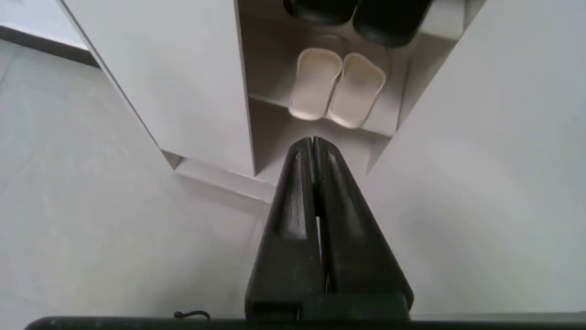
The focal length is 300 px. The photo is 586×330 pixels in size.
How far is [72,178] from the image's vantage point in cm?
87.6

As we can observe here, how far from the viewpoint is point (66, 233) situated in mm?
813

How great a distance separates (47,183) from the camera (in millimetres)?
869

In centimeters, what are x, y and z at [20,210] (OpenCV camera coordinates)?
(-76.0, 13.2, 83.8)

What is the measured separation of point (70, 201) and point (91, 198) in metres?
0.058

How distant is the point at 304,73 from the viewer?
0.594 meters

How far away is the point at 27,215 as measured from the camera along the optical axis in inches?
32.74

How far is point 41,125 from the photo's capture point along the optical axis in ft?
3.170

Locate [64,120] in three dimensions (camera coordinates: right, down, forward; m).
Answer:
(-0.733, -0.139, 0.965)

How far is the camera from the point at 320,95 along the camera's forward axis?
574 millimetres

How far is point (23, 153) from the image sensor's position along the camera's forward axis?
91.9 cm

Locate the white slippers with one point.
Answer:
[338,84]

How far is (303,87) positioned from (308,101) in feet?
0.106

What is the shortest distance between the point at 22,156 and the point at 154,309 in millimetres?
638
